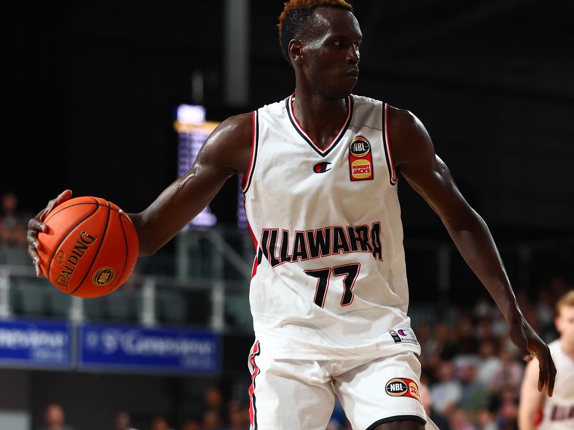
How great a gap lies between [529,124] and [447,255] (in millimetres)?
7729

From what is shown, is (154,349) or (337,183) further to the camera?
(154,349)

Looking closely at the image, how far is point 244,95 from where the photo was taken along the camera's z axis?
13195mm

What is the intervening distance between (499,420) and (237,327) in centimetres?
454

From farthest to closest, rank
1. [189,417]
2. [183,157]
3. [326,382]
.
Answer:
1. [189,417]
2. [183,157]
3. [326,382]

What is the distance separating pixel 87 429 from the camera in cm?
1631

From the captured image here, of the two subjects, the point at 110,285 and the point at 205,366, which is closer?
the point at 110,285

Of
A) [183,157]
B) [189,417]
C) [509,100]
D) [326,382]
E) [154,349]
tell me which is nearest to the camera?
[326,382]

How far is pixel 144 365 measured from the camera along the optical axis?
13178 mm

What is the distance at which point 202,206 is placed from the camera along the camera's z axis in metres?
3.58

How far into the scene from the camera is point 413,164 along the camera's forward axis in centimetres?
338

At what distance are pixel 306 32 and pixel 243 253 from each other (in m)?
10.4

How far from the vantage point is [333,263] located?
3289 mm

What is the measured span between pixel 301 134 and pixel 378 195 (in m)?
0.35

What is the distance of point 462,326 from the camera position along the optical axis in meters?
13.6

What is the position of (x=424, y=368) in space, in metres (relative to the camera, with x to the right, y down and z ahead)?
(1.76, 1.97, 12.51)

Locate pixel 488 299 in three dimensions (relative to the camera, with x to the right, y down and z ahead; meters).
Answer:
(3.16, 1.32, 15.28)

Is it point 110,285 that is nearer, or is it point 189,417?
point 110,285

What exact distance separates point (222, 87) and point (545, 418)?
14.7m

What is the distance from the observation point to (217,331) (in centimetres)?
1341

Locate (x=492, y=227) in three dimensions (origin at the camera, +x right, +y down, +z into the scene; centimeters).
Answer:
(429, 25, 2032)

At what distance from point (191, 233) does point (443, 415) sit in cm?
470

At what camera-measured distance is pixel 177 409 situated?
55.4 ft
